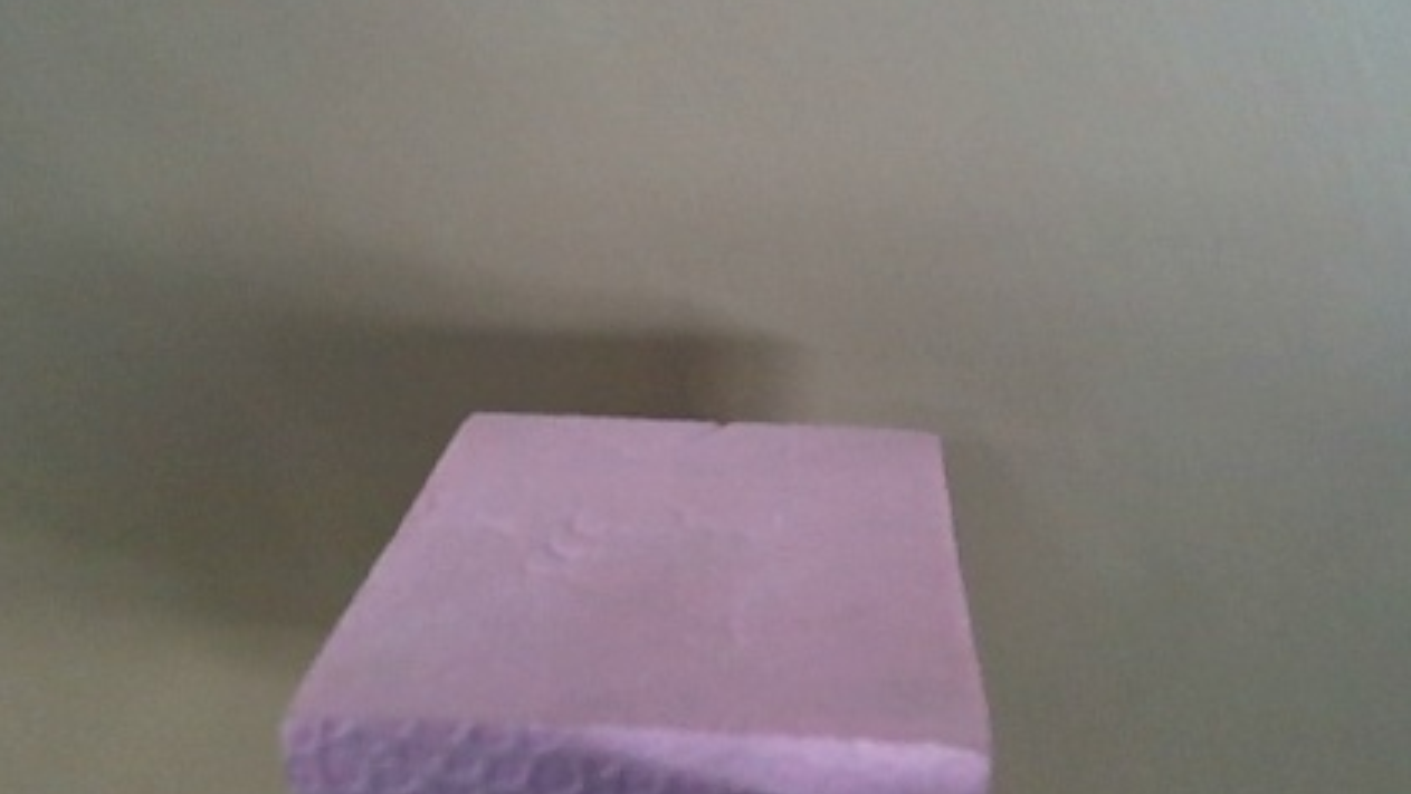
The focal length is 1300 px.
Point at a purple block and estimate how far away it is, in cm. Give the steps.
Position in the image: (635, 738)
Endpoints: (289, 773), (987, 773)
Apparent size = 987 - 289 = 698 px
Physical size: about 5.8 cm
Depth = focal length * physical size / apparent size = 1300 * 5.8 / 698 = 10.8 cm
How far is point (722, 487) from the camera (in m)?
0.141
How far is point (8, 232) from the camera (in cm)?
18.7
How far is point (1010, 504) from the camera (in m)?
0.205
